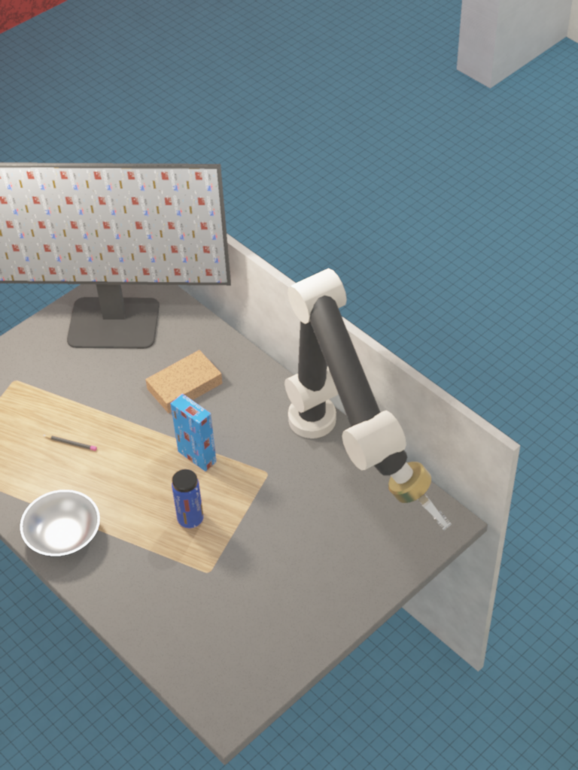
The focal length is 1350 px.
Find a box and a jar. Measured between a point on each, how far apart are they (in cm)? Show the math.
Box: at (193, 432), depth ≈ 300.8 cm
Jar: at (187, 498), depth ≈ 290.4 cm
Gap in the image plane ≈ 13.9 cm
Depth gap = 300.8 − 290.4 = 10.4 cm
Total distance = √(gap in the image plane² + depth gap²) = √(13.9² + 10.4²) = 17.4 cm
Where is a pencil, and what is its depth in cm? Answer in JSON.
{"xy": [71, 442], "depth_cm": 315.0}
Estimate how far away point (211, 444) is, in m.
3.051
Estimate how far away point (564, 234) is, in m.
4.595
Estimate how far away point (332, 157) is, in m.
4.890
